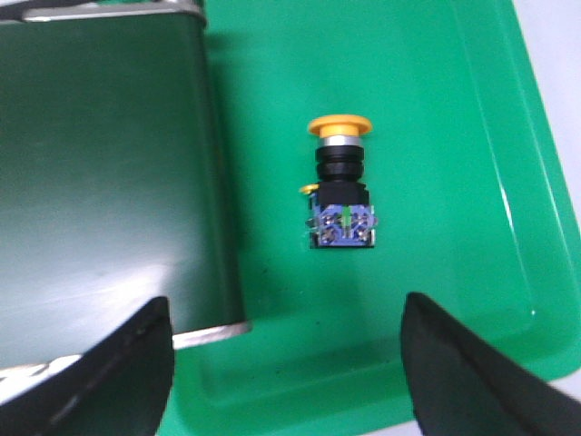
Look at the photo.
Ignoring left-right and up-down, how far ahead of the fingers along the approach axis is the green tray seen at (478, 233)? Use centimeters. Around 18.1cm
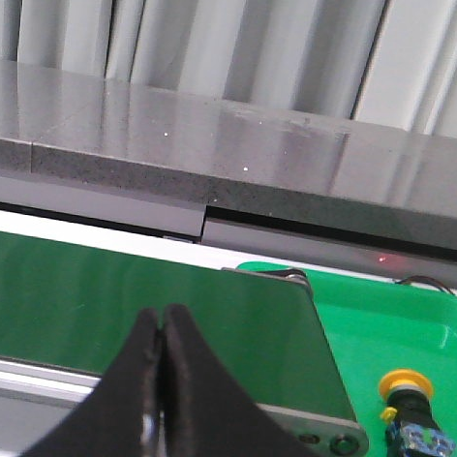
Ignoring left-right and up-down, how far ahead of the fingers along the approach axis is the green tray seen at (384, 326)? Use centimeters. Around 32.7cm
